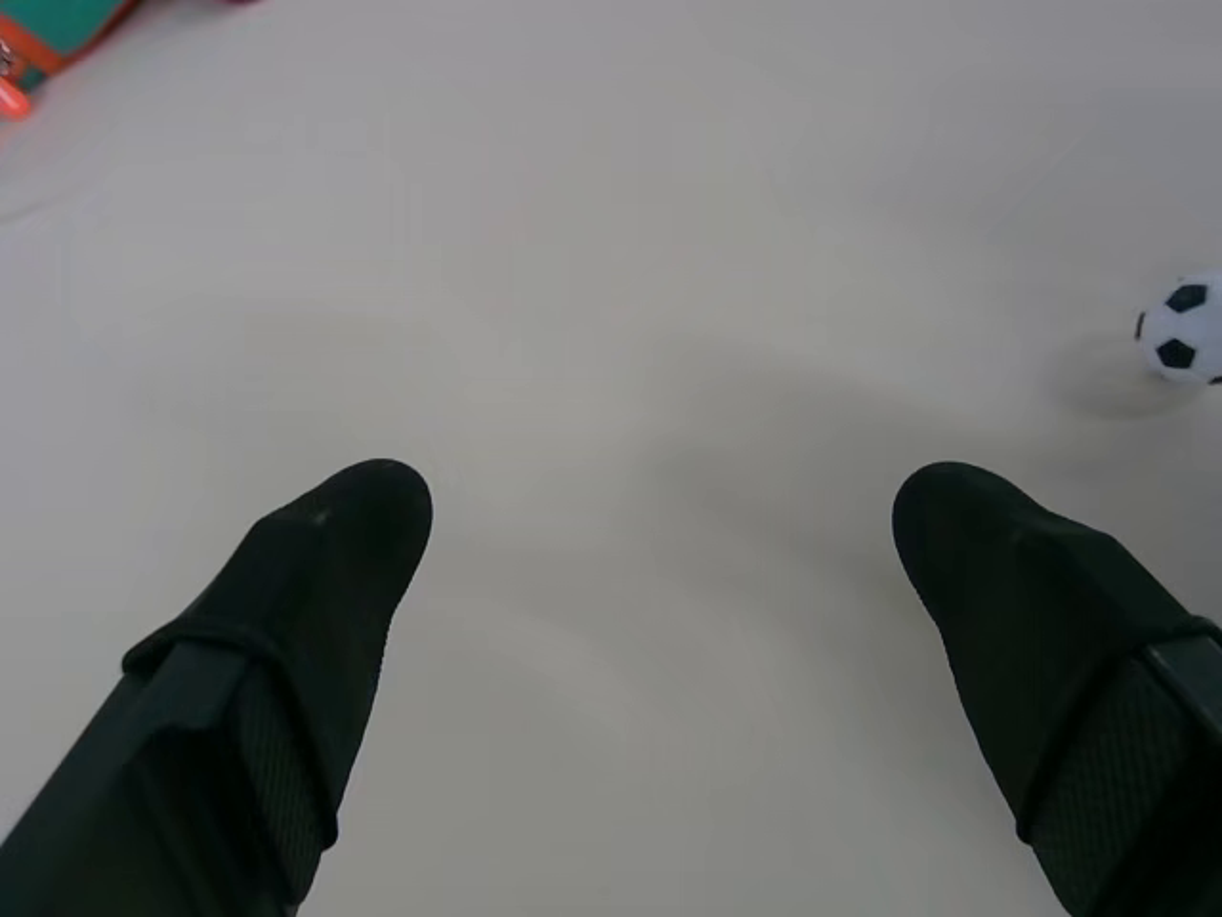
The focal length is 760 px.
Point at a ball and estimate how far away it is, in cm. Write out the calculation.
Position in the image: (1184, 331)
Edges: (1178, 285), (1178, 381)
Size in the image = 381 - 285 = 96 px
Real size ≈ 2.0 cm
Depth = focal length * real size / size in the image = 760 * 2.0 / 96 = 15.8 cm
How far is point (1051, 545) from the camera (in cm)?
7.3
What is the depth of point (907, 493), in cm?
10.3
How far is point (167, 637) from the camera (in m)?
0.06
